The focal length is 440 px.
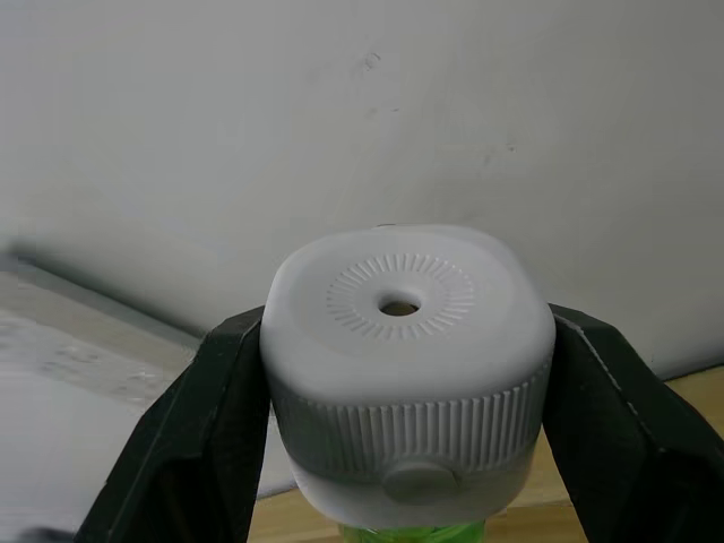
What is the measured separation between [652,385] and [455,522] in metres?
0.044

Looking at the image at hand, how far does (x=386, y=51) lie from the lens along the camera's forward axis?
16.5 centimetres

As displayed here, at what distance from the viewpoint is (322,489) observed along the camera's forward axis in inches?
3.16

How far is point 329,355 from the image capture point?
7.4cm

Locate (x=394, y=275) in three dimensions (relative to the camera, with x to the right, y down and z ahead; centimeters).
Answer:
(0.7, 0.2, 9.6)

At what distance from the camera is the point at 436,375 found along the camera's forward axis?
6.9 cm

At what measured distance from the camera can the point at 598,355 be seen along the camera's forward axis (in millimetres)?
69

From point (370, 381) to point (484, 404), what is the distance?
0.061ft

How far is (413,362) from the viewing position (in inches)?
2.82

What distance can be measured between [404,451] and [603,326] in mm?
40

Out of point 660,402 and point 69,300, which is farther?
point 69,300

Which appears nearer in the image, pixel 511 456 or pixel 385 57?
pixel 511 456

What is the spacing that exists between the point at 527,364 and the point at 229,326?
5.4 cm

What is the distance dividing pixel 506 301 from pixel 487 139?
4.83 inches

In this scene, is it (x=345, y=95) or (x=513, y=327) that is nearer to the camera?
(x=513, y=327)

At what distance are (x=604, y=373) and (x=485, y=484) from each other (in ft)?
0.098

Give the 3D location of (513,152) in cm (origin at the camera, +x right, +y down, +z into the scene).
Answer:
(6.5, -4.9, 18.9)

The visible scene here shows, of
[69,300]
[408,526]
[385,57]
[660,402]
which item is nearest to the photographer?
[660,402]

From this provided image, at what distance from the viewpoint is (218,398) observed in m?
0.063

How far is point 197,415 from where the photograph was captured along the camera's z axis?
62mm

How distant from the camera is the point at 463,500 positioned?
0.079 meters

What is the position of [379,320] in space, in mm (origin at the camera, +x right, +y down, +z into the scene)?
(3, 10, 83)

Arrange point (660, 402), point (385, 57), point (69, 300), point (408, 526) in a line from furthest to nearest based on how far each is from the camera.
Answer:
point (69, 300), point (385, 57), point (408, 526), point (660, 402)
